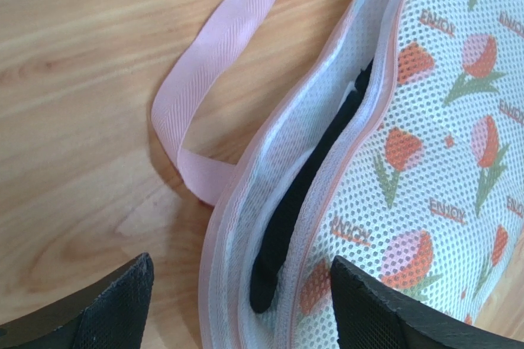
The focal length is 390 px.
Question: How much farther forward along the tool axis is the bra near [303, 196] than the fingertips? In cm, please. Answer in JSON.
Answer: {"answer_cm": 3.3}

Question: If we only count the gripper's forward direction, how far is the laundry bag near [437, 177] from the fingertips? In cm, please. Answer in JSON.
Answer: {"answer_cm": 4.6}

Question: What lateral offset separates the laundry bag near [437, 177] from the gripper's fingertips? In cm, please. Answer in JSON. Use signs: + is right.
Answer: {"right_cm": 9.0}

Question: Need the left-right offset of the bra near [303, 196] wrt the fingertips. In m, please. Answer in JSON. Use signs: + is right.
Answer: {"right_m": 0.027}

